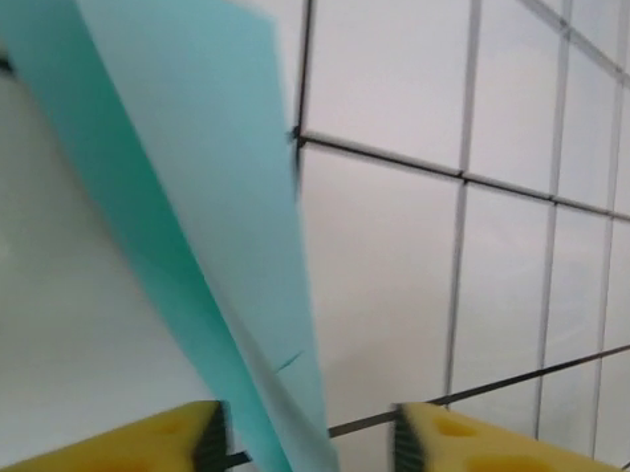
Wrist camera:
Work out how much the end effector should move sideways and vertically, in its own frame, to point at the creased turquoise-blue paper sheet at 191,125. left by 3.2 centimetres / up by 3.6 centimetres
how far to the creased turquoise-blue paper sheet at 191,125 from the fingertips 8.5 centimetres
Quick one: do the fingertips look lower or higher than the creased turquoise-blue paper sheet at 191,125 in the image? lower
